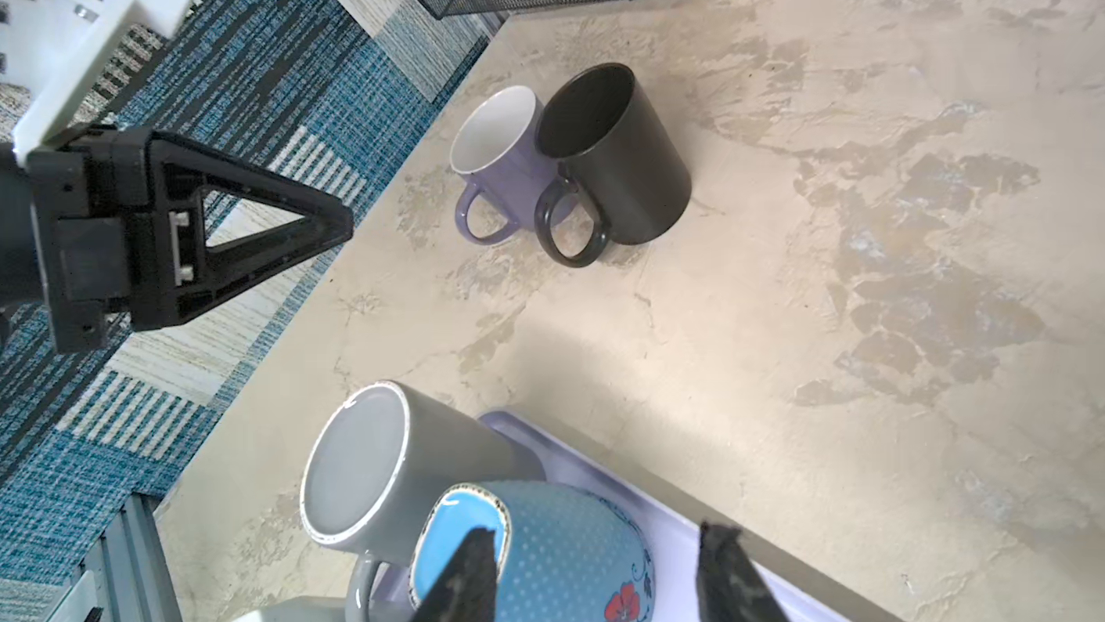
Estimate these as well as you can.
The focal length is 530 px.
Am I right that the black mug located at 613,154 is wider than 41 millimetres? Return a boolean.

true

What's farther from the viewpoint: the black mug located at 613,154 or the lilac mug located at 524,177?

the lilac mug

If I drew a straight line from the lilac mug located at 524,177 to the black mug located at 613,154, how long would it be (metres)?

0.106 metres

